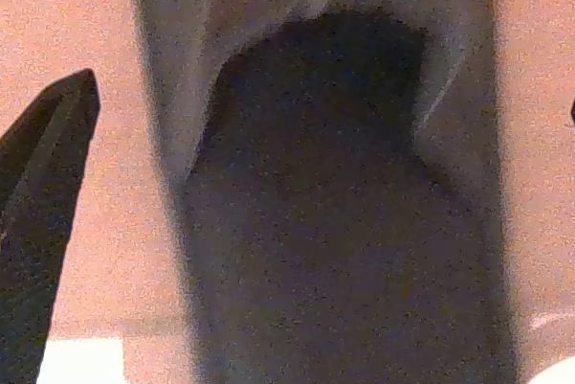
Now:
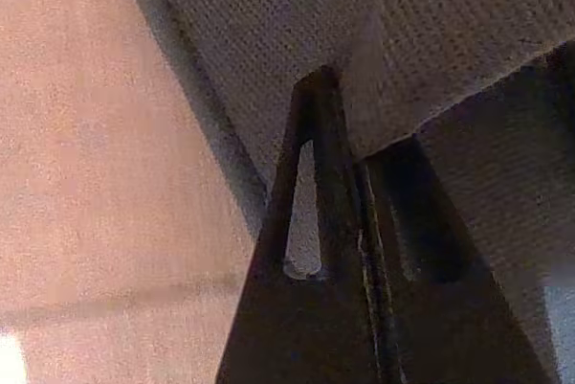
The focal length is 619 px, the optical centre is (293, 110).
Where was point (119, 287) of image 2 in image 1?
[141, 316]
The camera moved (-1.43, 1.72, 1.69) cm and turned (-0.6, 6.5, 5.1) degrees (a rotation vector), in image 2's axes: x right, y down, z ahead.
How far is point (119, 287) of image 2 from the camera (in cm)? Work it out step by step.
In image 1: (141, 316)
Lens distortion: small
Without the rotation = (141, 316) rotated by (0.6, -6.5, -5.1) degrees = (84, 332)
Disparity in y = 332 - 287 = 45 px
Pixels from centre = 332 - 110 = 222 px
Depth = (focal length * move down - pixels from centre * move ahead) / disparity = (619 * 1.72 - 222 * 1.69) / 45 = (1064.68 - 375.18) / 45 = 689.5 / 45 = 15.3 cm
